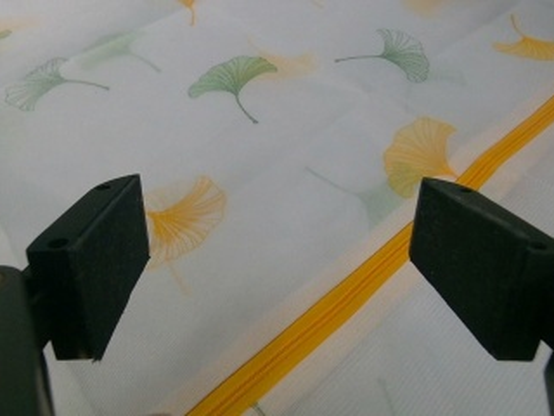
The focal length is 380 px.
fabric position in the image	(281, 252)
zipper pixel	(373, 279)
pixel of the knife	not visible
